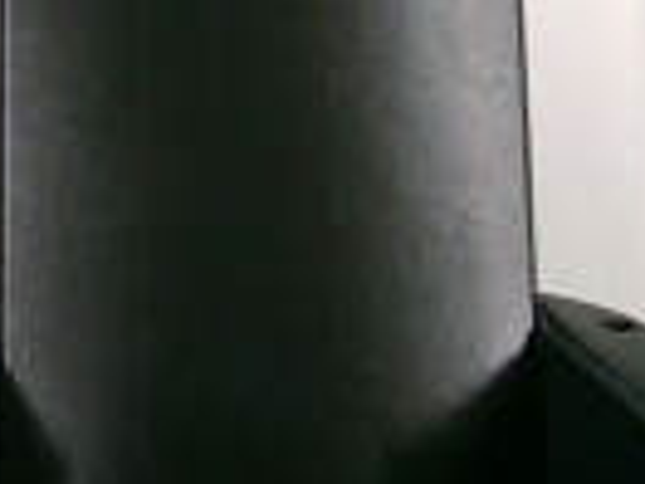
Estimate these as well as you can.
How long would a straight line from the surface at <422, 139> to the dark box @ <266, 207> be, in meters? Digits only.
0.015

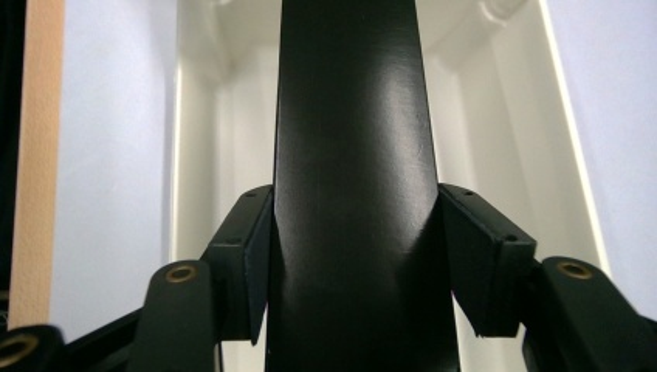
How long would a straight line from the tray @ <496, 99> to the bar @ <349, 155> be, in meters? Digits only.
0.170

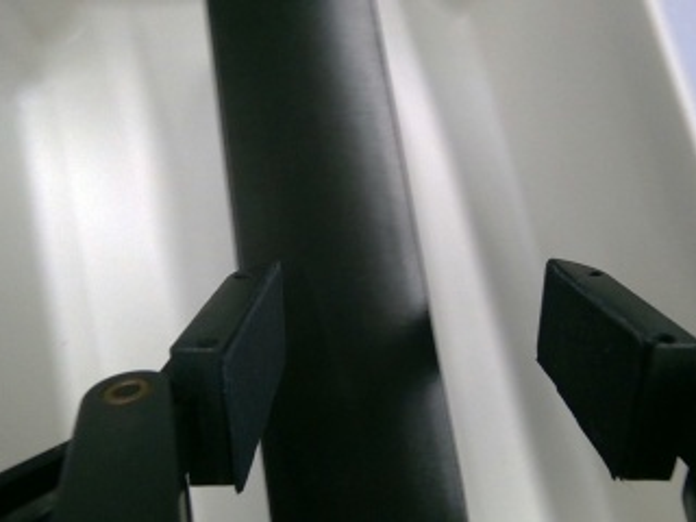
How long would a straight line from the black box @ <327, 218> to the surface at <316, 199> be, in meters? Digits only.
0.006

